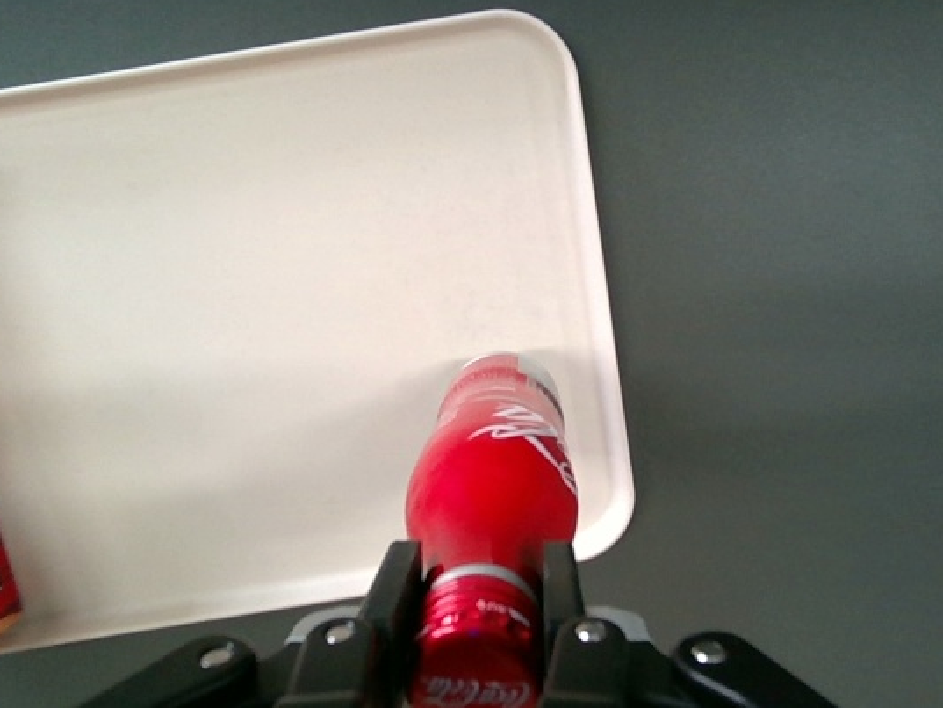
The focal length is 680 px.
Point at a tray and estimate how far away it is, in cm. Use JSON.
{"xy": [229, 267], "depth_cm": 32.2}
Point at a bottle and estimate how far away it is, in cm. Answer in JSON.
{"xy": [494, 494], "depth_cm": 16.2}
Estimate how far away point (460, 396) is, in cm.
23.8
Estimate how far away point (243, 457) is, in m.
0.338
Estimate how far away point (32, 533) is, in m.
0.339
